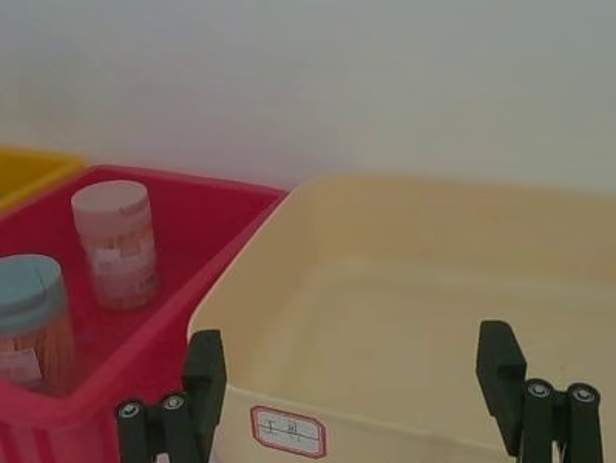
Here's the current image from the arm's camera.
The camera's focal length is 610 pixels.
What's the camera's distance to point (207, 351)?
That's 0.170 metres.

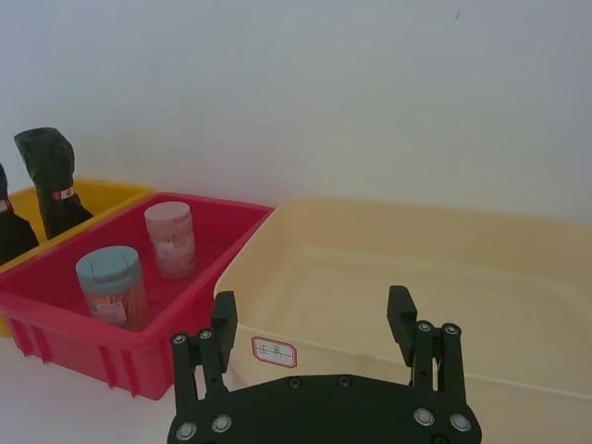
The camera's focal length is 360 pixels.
What's the camera's distance to point (386, 394)?
That's 0.107 metres.

